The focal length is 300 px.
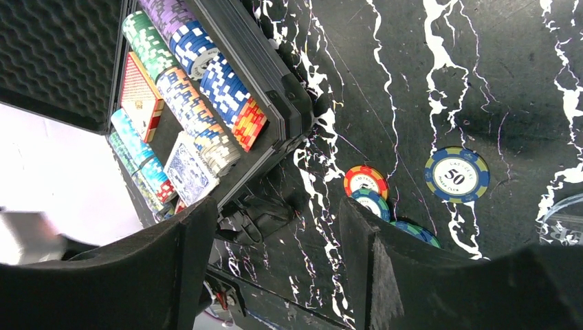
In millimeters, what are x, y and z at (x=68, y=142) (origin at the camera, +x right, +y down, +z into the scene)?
(-488, -55, 643)

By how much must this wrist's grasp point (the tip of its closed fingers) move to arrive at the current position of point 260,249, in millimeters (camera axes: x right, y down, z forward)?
(-34, 93, 253)

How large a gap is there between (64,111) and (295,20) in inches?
16.18

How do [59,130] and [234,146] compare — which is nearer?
[234,146]

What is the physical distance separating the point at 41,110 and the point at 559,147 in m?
0.589

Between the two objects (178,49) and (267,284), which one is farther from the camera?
(267,284)

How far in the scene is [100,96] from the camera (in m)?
0.425

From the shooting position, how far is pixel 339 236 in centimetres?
29.6

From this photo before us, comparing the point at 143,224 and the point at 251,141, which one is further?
the point at 143,224

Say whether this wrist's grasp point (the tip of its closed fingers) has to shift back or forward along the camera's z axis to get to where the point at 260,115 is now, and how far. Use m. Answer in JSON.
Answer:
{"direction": "forward", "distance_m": 0.079}

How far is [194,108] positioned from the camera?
266 millimetres

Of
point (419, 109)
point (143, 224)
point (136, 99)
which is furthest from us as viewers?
point (143, 224)

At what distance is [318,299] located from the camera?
0.358m

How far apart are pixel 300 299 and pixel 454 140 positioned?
0.286 meters

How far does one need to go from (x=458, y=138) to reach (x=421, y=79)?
0.045m

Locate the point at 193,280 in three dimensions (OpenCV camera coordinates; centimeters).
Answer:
(-3.8, 4.3, 11.3)

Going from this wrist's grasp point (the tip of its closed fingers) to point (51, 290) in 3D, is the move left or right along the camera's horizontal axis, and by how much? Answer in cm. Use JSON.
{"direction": "left", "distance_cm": 3.1}

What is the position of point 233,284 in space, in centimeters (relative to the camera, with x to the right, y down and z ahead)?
(-9.9, 19.7, 50.0)

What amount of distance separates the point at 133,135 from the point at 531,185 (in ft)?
1.357

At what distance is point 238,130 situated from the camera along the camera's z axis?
23.2cm

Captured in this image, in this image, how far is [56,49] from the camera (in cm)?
36.6

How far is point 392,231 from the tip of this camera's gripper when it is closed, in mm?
67

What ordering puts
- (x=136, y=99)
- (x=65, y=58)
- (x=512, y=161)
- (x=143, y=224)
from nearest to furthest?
(x=512, y=161)
(x=136, y=99)
(x=65, y=58)
(x=143, y=224)

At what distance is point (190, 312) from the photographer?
0.362ft

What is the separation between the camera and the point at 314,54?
238 millimetres

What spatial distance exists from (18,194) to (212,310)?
455 millimetres

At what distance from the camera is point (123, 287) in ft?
0.215
